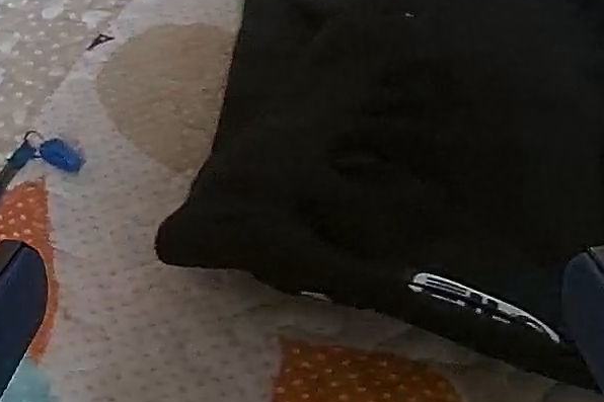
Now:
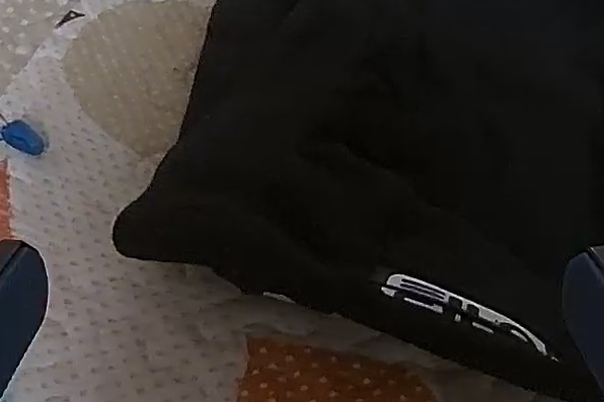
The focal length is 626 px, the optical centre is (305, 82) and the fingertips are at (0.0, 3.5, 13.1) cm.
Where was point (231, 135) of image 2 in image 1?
[262, 149]
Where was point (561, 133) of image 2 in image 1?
[571, 143]
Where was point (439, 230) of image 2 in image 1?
[461, 233]
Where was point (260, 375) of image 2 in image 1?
[294, 372]
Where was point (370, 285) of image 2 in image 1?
[398, 283]
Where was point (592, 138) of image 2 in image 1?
[600, 147]
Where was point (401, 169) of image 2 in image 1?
[421, 179]
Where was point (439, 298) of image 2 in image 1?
[461, 294]
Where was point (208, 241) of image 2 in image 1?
[244, 247]
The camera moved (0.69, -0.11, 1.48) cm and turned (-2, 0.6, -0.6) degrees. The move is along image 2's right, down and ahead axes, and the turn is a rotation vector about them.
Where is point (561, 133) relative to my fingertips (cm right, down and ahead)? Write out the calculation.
Same point in image 1: (571, 143)
Lens distortion: too large to triangulate
Depth ≈ 21.8 cm
Right of the camera ≈ 9.5 cm
Down from the camera ≈ 1.9 cm
From the fingertips = (right, down, depth) - fingertips = (9.5, 1.9, 21.8) - (0.0, 3.5, 13.1) = (9.5, -1.6, 8.7) cm
Would the fingertips close on that exact spot? no
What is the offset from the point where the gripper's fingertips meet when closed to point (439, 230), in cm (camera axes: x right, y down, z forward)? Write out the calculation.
Same point in image 1: (461, 233)
Lens distortion: too large to triangulate
Depth ≈ 16.2 cm
Right of the camera ≈ 3.6 cm
Down from the camera ≈ 4.0 cm
From the fingertips = (right, down, depth) - fingertips = (3.6, 4.0, 16.2) - (0.0, 3.5, 13.1) = (3.6, 0.5, 3.1) cm
Would the fingertips close on that exact spot? no
